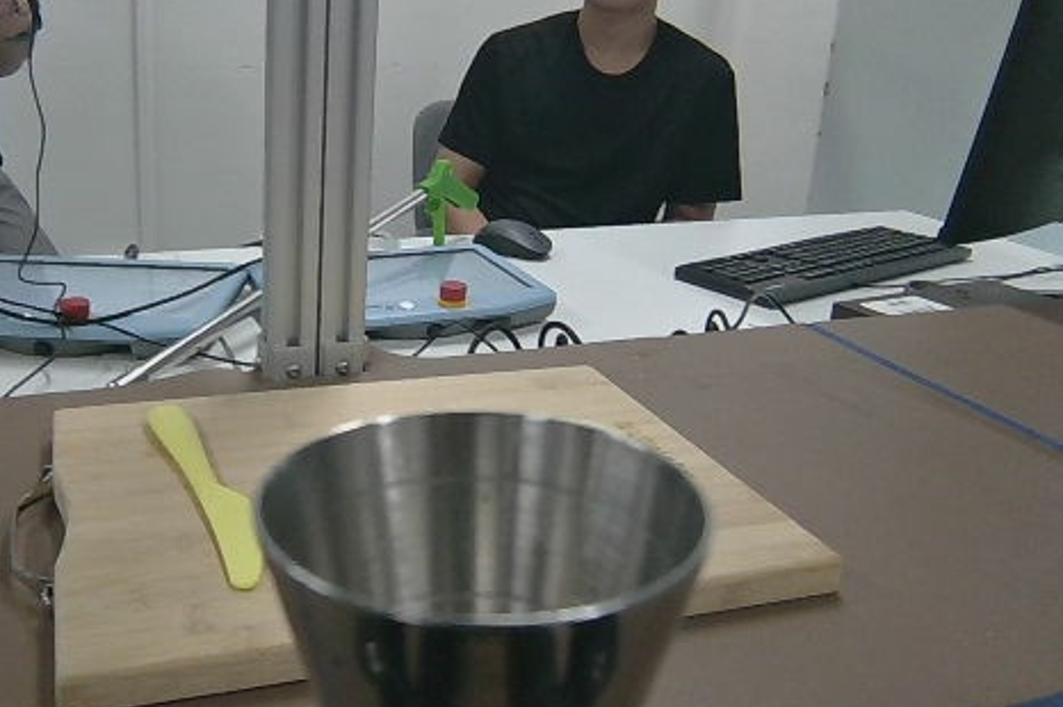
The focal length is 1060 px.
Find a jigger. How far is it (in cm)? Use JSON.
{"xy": [482, 571], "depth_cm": 14.6}
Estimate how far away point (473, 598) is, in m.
0.147
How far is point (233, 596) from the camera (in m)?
0.418
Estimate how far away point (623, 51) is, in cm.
177.3
